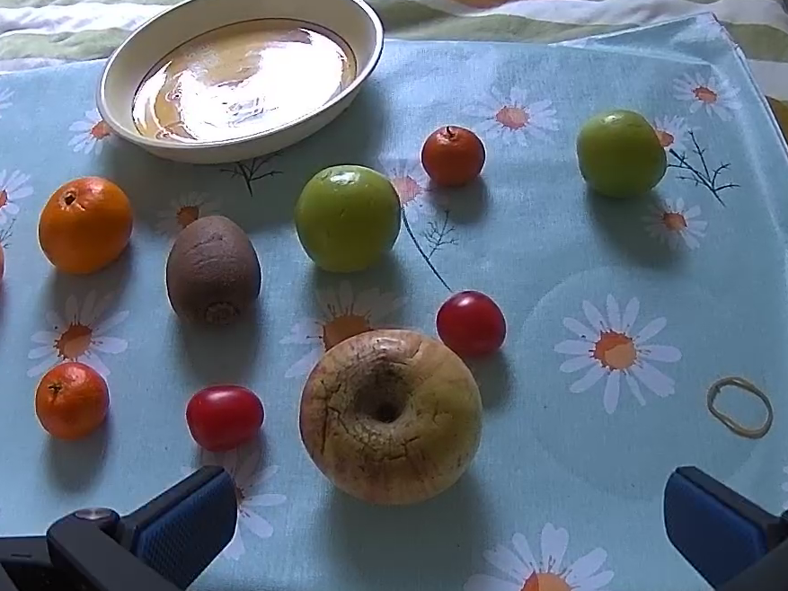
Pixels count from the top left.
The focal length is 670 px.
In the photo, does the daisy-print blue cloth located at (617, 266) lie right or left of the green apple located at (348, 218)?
Right.
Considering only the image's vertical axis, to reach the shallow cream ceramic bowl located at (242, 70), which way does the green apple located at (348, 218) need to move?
Up.
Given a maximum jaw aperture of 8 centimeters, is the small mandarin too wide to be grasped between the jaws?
No.
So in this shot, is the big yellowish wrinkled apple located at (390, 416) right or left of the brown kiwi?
Right.
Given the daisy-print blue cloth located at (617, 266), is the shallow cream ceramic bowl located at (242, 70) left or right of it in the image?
Left.
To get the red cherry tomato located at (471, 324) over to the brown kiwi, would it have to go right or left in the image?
Left.
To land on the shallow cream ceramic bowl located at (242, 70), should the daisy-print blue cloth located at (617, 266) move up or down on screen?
Up.
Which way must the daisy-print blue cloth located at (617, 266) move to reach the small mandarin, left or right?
Left.
